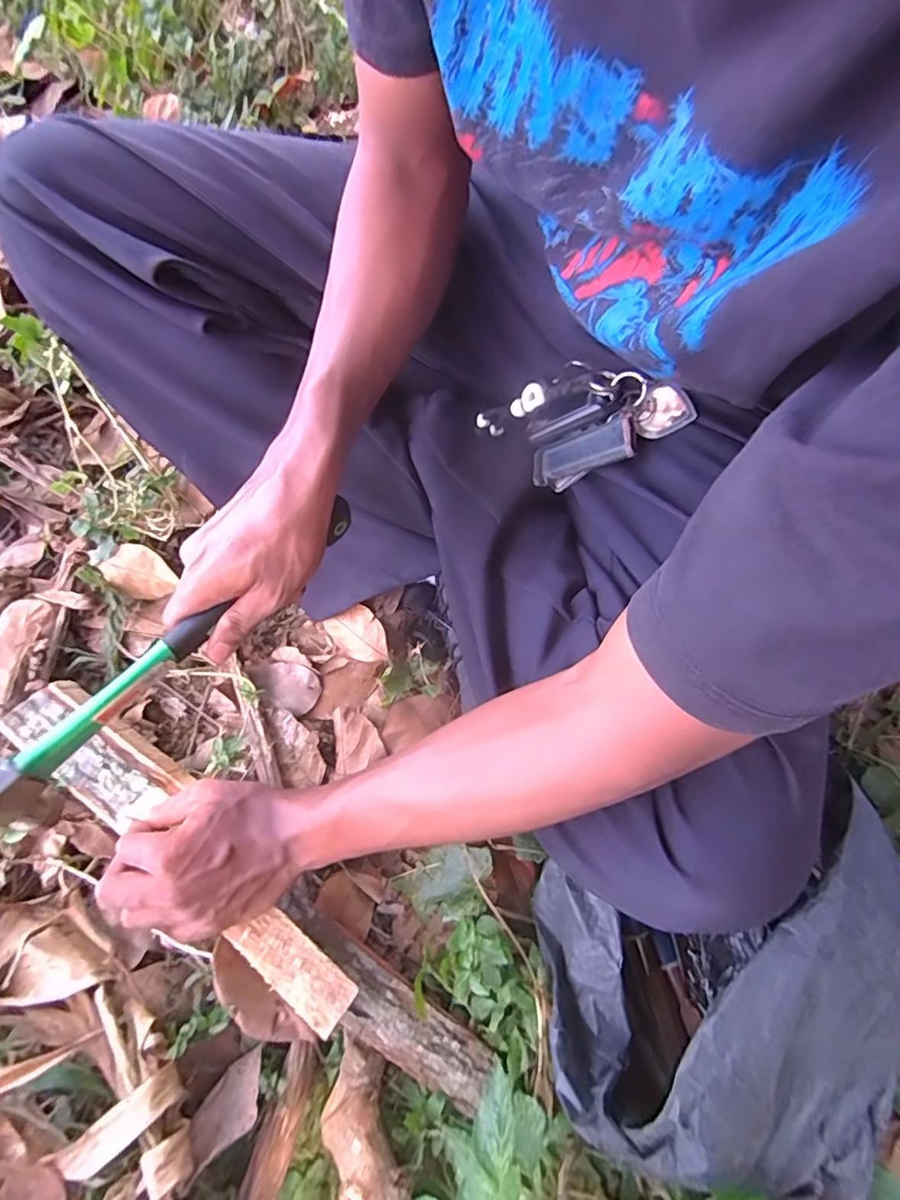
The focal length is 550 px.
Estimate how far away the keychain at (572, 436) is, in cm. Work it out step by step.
Edge pixels: (533, 476), (690, 399)
Real size ~ 13.1 cm
Size in pixels = sqrt((690 - 533)**2 + (476 - 399)**2) = 175 px
Distance from the camera = focal length * real size / size in pixels = 550 * 13.1 / 175 = 41.2 cm
